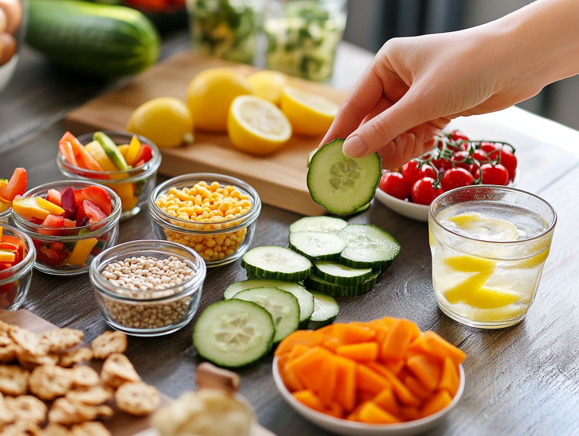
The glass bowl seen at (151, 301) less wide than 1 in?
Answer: No
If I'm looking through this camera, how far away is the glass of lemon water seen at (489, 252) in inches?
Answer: 25.2
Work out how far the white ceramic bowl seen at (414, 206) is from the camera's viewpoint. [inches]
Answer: 30.8
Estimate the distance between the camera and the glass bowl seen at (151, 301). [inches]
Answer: 25.2
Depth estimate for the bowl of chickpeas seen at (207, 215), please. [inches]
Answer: 28.9
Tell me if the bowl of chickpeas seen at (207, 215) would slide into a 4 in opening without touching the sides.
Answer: Yes
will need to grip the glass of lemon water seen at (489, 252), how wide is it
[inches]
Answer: 3.1
